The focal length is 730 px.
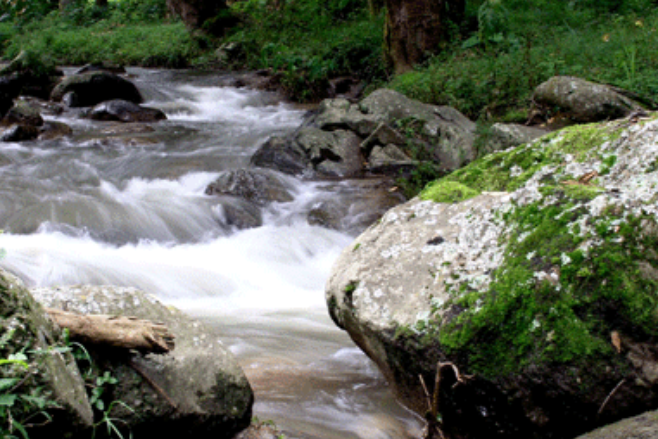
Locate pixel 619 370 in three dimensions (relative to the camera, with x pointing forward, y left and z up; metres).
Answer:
(3.33, -1.30, -0.68)

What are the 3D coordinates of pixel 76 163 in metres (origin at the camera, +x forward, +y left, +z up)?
(9.88, 3.43, 0.77)

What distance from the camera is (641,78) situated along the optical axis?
28.2ft

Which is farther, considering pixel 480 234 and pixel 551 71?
pixel 551 71

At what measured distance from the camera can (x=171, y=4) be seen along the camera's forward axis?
19.1 m

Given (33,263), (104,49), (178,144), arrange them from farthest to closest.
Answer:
(104,49)
(178,144)
(33,263)

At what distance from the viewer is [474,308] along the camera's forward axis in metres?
3.60

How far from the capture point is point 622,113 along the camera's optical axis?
25.8 feet

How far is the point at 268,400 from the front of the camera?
4284 millimetres

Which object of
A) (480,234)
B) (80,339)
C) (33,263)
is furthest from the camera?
(33,263)

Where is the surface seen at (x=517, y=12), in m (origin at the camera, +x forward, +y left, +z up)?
(12.45, -3.22, 3.54)

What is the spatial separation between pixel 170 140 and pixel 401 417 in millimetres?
8137

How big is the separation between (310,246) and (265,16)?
11417 millimetres

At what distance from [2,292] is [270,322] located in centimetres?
329

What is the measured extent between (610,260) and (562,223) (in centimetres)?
31

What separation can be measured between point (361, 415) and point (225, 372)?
101 cm

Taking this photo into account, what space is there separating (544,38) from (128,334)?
9.59 meters

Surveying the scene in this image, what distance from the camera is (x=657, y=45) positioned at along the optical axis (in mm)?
9734

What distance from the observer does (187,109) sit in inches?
538

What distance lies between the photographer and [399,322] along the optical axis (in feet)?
12.3

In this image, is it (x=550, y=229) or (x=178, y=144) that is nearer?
(x=550, y=229)

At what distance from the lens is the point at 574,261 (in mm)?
3495
